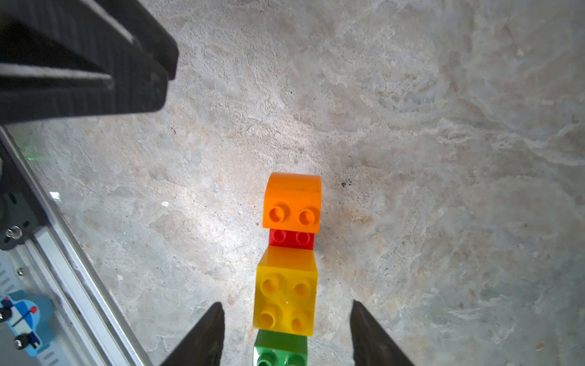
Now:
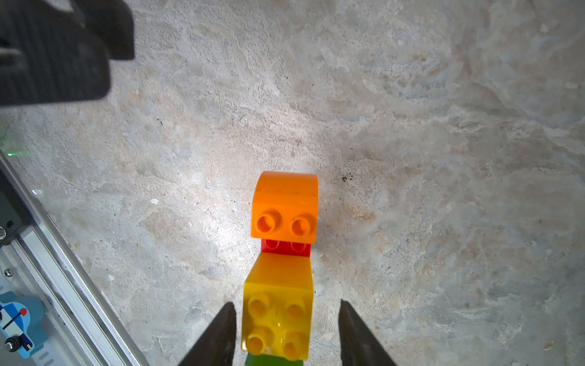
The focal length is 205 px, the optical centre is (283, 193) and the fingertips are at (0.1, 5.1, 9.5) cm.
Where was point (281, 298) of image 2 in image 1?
[289, 278]
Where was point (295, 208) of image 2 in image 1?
[301, 201]
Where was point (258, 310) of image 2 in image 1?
[268, 290]
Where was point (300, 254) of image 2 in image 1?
[304, 247]
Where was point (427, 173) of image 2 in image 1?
[420, 180]
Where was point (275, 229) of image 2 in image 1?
[284, 220]
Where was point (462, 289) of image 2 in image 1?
[456, 290]
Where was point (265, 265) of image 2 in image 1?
[274, 253]
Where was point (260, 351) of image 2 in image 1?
[270, 326]
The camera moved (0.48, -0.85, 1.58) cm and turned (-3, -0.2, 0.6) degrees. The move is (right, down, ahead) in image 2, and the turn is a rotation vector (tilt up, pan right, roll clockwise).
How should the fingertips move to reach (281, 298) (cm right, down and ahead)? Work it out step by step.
Same point in image 1: (289, 278)
Lens distortion: small
Corrected for the turn = (289, 278) rotated by (3, 0.2, -0.6) degrees = (290, 266)
Parallax in y = 266 - 298 = -32 px
Pixels from centre = 266 - 193 = 73 px
Depth = (focal length * move down - pixels from centre * move ahead) / parallax = (205 * (-0.85) - 73 * 1.58) / (-32) = (-174.25 - 115.34) / (-32) = -289.59 / (-32) = 9.0 cm
Right of the camera ~ -0.1 cm
Down from the camera ~ 4.3 cm
Offset = (right, down, depth) - fingertips = (-0.1, 4.3, 9.0) - (0.1, 5.1, 9.5) = (-0.2, -0.8, -0.5) cm
Between the fingers? yes
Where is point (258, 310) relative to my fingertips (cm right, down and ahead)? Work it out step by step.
Same point in image 1: (268, 290)
Lens distortion: small
Corrected for the turn = (268, 290) rotated by (3, 0.2, -0.6) degrees = (270, 277)
Parallax in y = 277 - 310 = -33 px
Pixels from centre = 277 - 193 = 84 px
Depth = (focal length * move down - pixels from centre * move ahead) / parallax = (205 * (-0.85) - 84 * 1.58) / (-33) = (-174.25 - 132.72) / (-33) = -306.97 / (-33) = 9.3 cm
Right of the camera ~ -1.1 cm
Down from the camera ~ 4.9 cm
Offset = (right, down, depth) - fingertips = (-1.1, 4.9, 9.3) - (0.1, 5.1, 9.5) = (-1.2, -0.2, -0.2) cm
Between the fingers? yes
